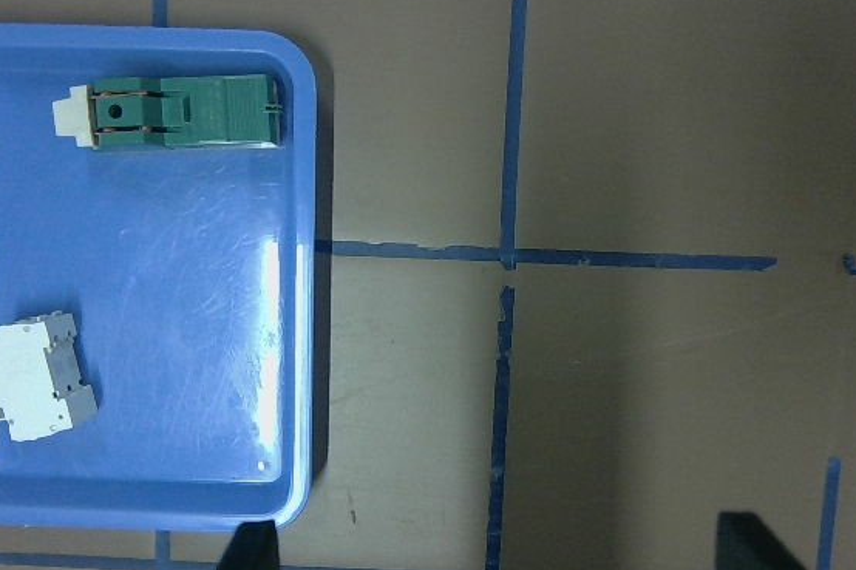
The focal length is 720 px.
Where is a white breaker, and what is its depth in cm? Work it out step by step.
Pixel: (25, 382)
Edges: (8, 325), (39, 437)
Apparent size = sqrt((39 - 8)**2 + (437 - 325)**2) = 116 px
True size ~ 7.7 cm
Depth = focal length * true size / apparent size = 720 * 7.7 / 116 = 47.8 cm
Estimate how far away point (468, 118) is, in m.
0.485
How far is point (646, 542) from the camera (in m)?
0.519
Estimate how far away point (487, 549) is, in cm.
52.1
